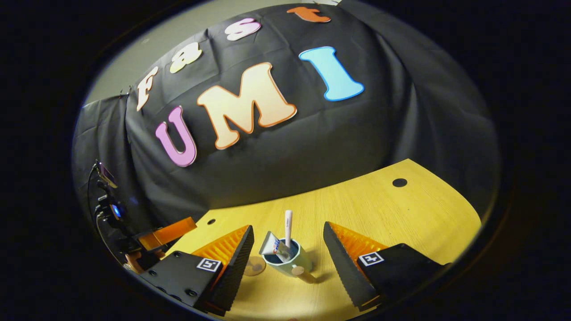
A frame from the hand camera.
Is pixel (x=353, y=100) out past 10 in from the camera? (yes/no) yes
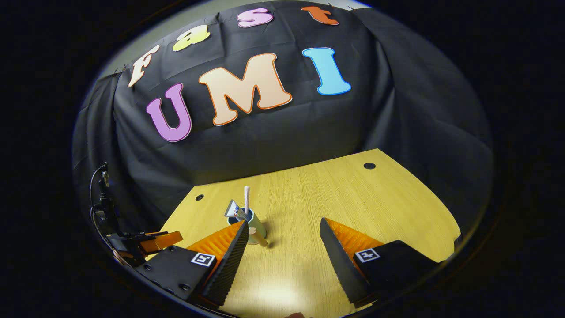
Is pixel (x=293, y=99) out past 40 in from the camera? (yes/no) no
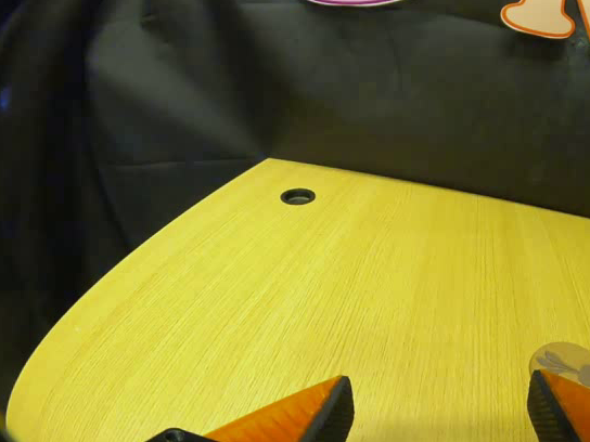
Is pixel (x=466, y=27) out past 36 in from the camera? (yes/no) no
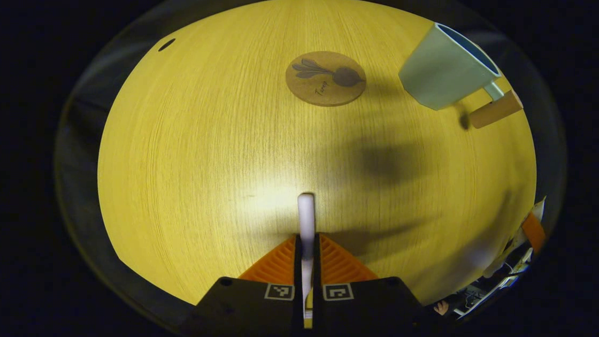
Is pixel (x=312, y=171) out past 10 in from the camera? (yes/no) no
